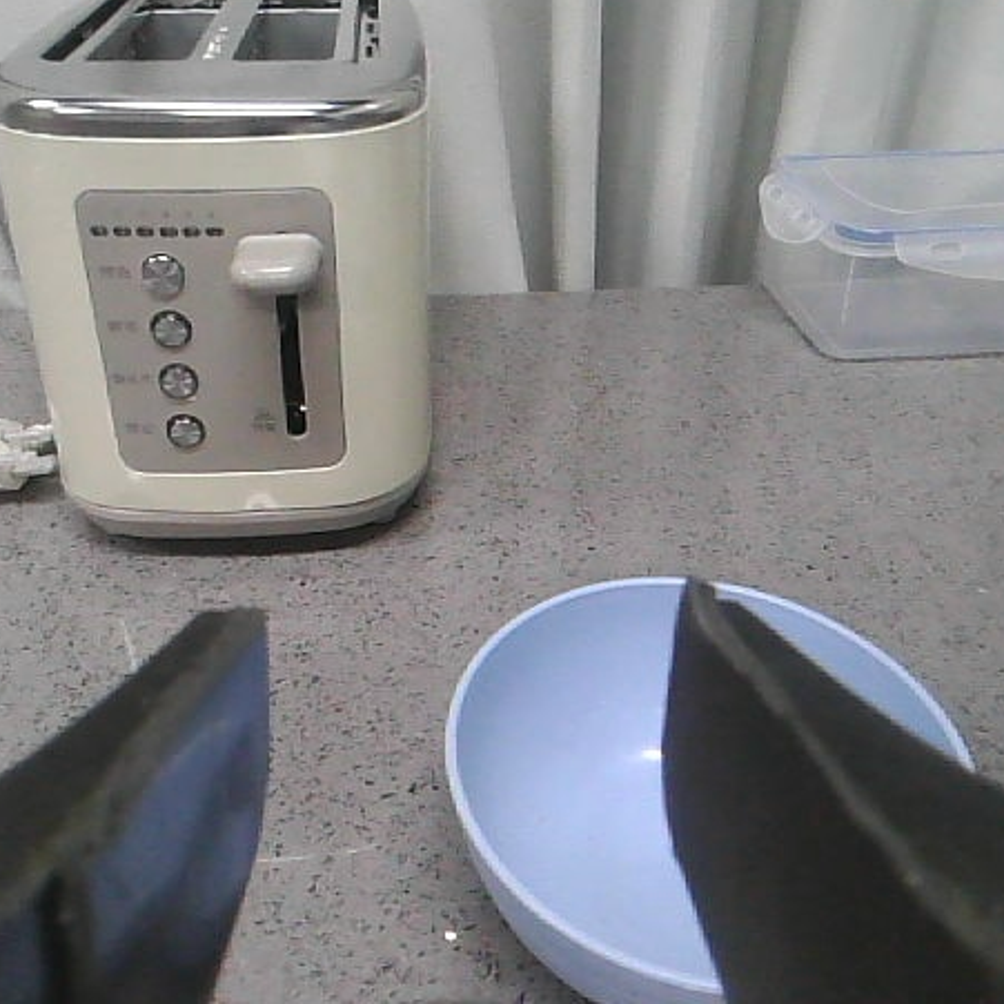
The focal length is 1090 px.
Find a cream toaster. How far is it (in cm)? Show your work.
Pixel: (212, 145)
Edges: (17, 261), (425, 257)
Span in the image = √((425 − 17)² + (261 − 257)²) = 408 px
True span ≈ 14.0 cm
Distance from the camera = focal length × true span ÷ span in the image = 1090 × 14.0 ÷ 408 = 37.4 cm
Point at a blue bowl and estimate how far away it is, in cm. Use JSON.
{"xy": [559, 702], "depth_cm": 33.4}
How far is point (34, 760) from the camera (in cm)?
8.2
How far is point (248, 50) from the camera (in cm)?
44.5
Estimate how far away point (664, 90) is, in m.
0.634
